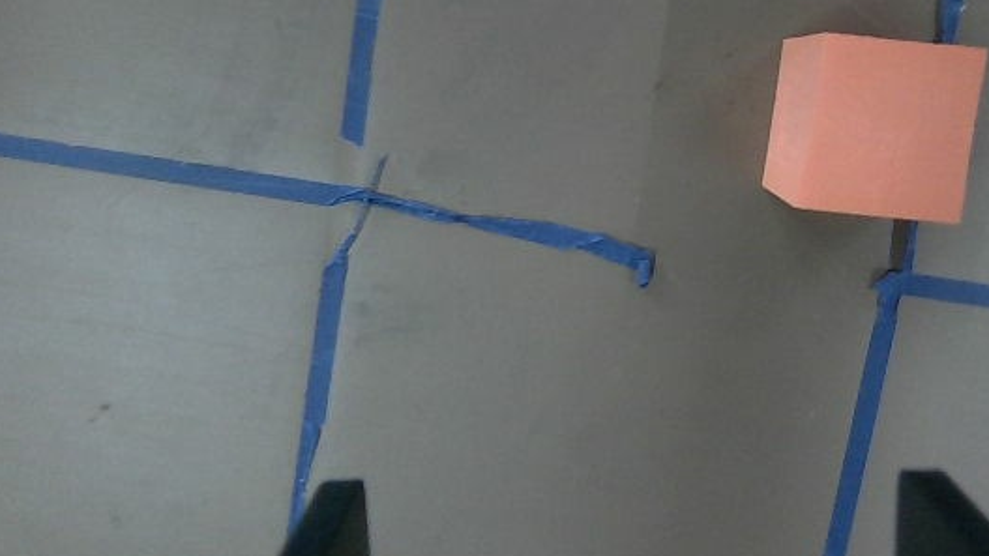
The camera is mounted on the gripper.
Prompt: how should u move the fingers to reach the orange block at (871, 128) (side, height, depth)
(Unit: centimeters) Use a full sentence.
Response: In the end effector's own frame, reaching the orange block at (871, 128) takes a move of 9 centimetres right, 6 centimetres up and 15 centimetres forward.

